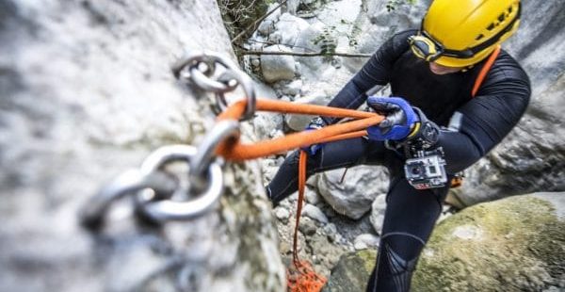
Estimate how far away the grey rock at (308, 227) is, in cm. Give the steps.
Opposite edges: (307, 217), (307, 235)
True span ≈ 16.4 cm
Span in pixels = 235 − 217 = 18 px
Focal length ≈ 300 px
Depth = focal length × true span / span in pixels = 300 × 16.4 / 18 = 273.3 cm
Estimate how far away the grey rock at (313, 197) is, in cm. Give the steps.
Opposite edges: (304, 197), (320, 197)
True span ≈ 16.6 cm
Span in pixels = 320 − 304 = 16 px
Depth = focal length × true span / span in pixels = 300 × 16.6 / 16 = 311.2 cm
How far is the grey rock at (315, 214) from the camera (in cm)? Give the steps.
Opposite edges: (302, 209), (328, 220)
True span ≈ 26.8 cm
Span in pixels = √((328 − 302)² + (220 − 209)²) = 28 px
Depth = focal length × true span / span in pixels = 300 × 26.8 / 28 = 287.1 cm
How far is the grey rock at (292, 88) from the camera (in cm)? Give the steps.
Opposite edges: (282, 92), (302, 83)
True span ≈ 29.3 cm
Span in pixels = √((302 − 282)² + (92 − 83)²) = 22 px
Depth = focal length × true span / span in pixels = 300 × 29.3 / 22 = 399.5 cm
